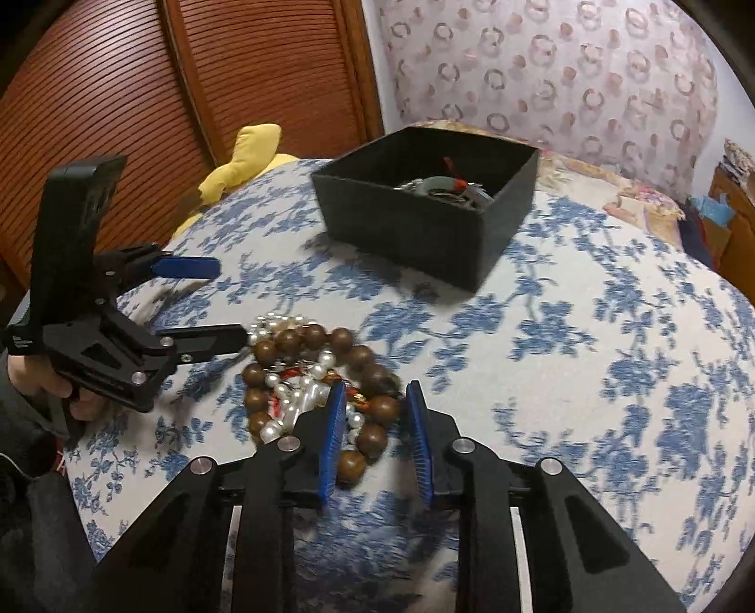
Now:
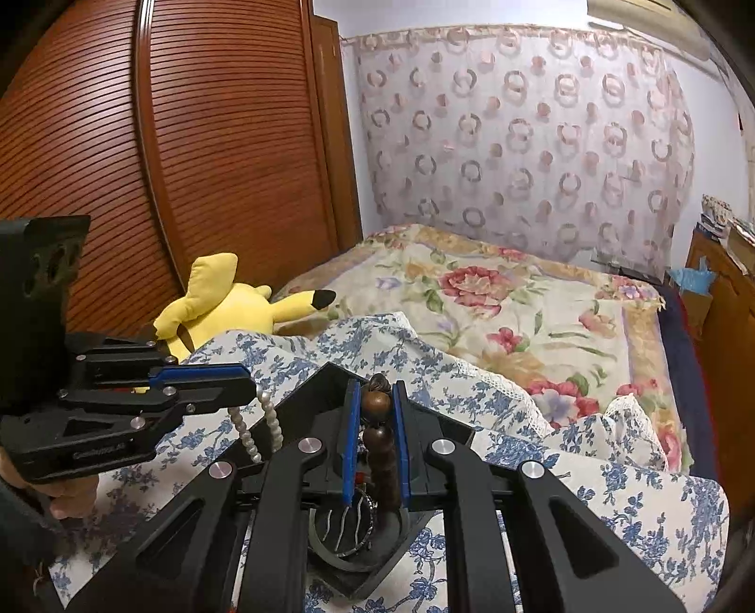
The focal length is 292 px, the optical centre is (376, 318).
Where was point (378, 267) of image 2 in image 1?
hidden
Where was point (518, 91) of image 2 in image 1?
[540, 10]
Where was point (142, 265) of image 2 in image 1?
[176, 156]
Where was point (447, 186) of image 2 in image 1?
[471, 92]
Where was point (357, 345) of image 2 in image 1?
hidden
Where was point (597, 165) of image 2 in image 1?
[620, 86]
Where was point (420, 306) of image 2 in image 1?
hidden
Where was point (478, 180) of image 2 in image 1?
[502, 88]
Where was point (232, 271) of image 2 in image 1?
[276, 140]
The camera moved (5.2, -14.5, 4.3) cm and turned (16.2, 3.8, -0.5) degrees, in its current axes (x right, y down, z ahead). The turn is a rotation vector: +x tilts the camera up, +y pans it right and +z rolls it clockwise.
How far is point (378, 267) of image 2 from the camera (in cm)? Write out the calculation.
Match in image 1: hidden, so can't triangulate
Depth ≈ 107.2 cm
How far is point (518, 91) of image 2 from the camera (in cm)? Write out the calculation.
Match in image 1: (540, 10)
Lens distortion: too large to triangulate
Depth ≈ 117.1 cm
